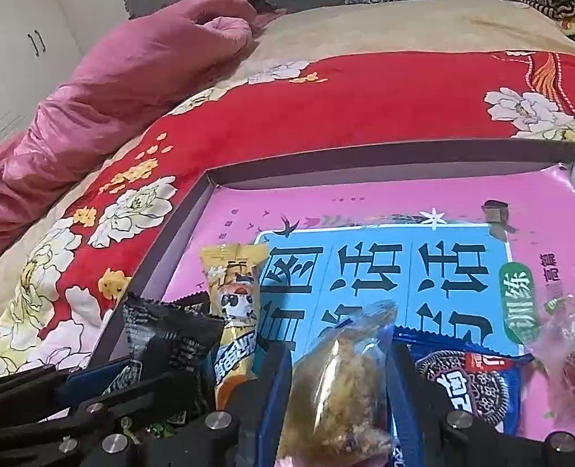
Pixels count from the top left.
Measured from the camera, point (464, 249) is 7 in away.
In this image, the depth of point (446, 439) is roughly 3 in.
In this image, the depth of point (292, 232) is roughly 10 in.
